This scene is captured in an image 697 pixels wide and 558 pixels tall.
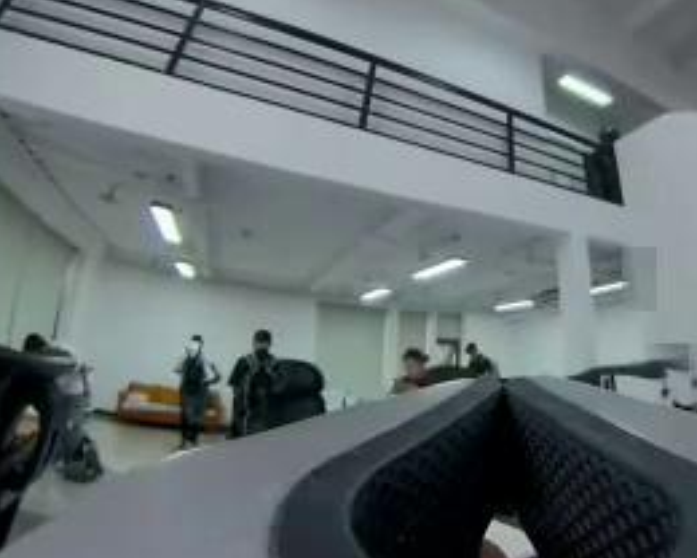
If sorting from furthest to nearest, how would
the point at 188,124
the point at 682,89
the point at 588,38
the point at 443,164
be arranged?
1. the point at 682,89
2. the point at 588,38
3. the point at 443,164
4. the point at 188,124

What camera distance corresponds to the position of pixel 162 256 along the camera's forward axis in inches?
254.24

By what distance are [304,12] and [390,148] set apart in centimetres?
157.4

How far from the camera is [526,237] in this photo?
432.7cm

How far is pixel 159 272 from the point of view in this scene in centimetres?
701.2

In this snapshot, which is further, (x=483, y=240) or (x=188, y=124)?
(x=483, y=240)

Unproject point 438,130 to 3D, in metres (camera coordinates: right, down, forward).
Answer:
(0.743, -1.298, 3.345)

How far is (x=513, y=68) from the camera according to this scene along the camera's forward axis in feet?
12.539

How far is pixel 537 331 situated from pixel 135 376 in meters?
7.175

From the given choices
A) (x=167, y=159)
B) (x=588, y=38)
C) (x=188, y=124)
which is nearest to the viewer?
(x=188, y=124)

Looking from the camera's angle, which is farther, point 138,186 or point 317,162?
point 138,186

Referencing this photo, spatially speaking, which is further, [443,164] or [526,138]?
[526,138]

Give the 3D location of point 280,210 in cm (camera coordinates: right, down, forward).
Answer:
(-68.7, -65.5, 413.0)

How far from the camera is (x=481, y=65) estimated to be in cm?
368.7

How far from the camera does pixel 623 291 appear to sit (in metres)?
5.601

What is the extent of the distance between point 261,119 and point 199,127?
404 mm

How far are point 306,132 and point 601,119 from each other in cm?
573.6

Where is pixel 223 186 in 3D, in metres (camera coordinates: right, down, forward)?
(-1.147, -0.791, 3.744)

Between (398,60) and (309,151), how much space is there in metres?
1.462

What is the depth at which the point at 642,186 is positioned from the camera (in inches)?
134.56

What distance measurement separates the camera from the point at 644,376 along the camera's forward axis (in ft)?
7.536

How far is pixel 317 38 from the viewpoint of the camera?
3027 millimetres

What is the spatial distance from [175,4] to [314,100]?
136.2 cm
